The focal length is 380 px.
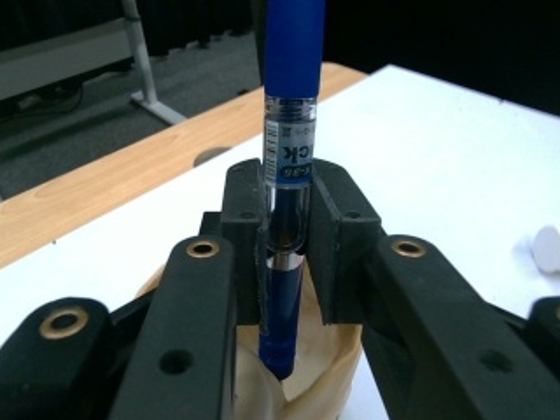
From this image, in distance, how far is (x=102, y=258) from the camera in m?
0.231

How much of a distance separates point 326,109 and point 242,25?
2327 millimetres

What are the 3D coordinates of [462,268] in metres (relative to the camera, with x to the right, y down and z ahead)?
(0.108, 0.035, 0.232)

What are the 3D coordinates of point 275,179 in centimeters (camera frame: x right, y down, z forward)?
(-0.1, -0.7, 8.3)

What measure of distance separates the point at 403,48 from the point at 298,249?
34.01 inches

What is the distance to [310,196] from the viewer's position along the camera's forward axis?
0.296ft

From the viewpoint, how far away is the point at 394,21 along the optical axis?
2.712ft

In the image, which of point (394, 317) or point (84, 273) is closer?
point (394, 317)

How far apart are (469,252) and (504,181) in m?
0.089

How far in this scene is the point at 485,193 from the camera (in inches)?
11.16

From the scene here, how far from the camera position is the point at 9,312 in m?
0.200

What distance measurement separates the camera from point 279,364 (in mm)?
105

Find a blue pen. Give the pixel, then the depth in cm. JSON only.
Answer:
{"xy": [289, 139], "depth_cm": 7.8}

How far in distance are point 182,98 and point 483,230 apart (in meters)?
1.747

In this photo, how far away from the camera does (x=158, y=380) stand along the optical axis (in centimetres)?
4.6

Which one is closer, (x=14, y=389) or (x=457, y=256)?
(x=14, y=389)

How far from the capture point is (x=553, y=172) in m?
0.302

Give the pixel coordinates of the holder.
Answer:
(322,368)

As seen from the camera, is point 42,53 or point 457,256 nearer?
point 457,256
